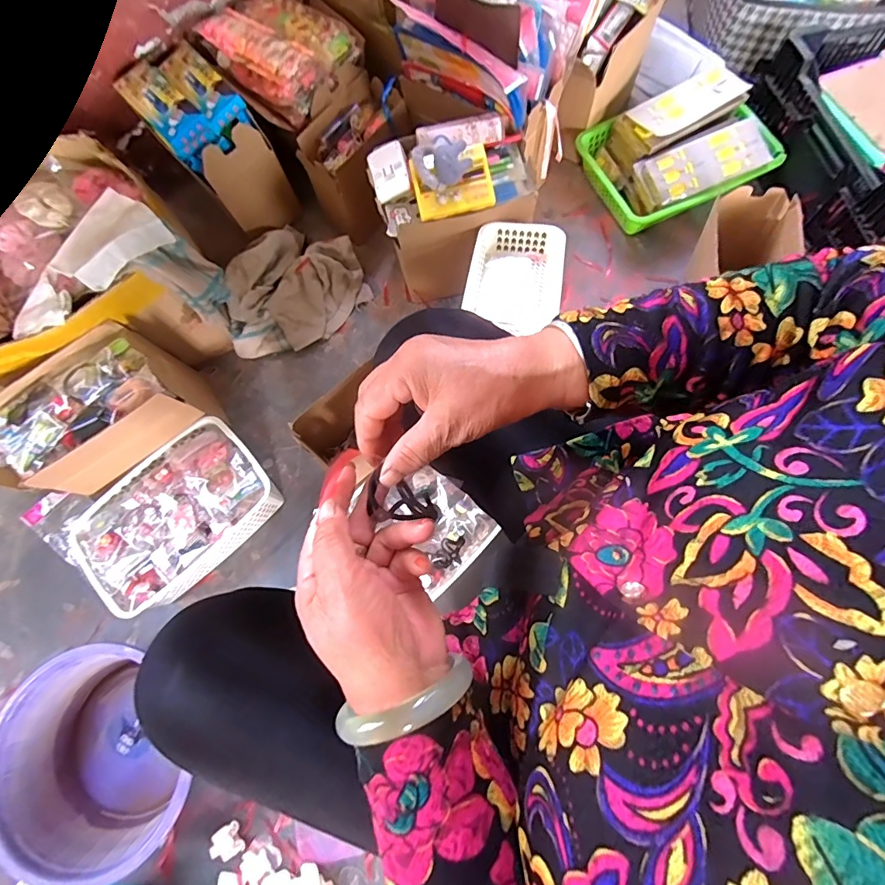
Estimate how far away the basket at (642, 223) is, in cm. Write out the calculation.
Opposite edges: (594, 191), (757, 117)
Actual size ≈ 34.9 cm
Size in the image = sqrt((757 - 594)^2 + (191 - 117)^2) = 179 px
Focal length ≈ 470 px
Distance from the camera = focal length * actual size / size in the image = 470 * 34.9 / 179 = 91.6 cm
